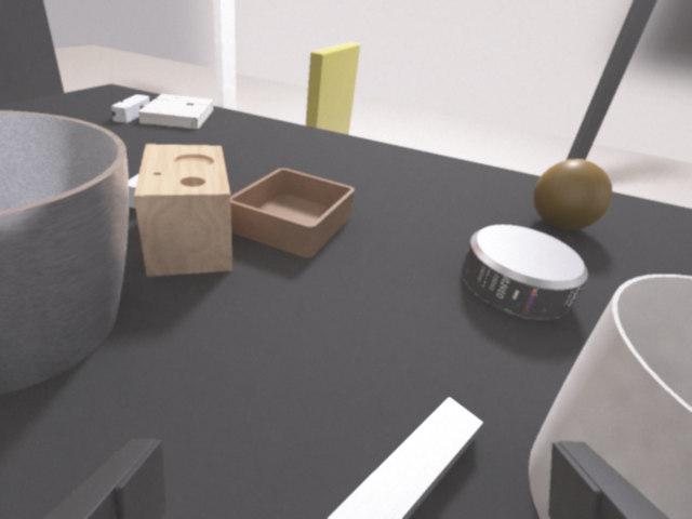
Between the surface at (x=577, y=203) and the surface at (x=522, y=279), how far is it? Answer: ~16.0 centimetres
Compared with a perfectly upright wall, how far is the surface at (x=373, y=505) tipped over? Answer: ~90°
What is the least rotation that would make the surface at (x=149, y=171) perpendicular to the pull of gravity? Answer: ~1°
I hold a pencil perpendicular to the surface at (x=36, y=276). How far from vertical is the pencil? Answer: ~81°
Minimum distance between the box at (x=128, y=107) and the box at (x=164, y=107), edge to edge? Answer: ~0.6 centimetres
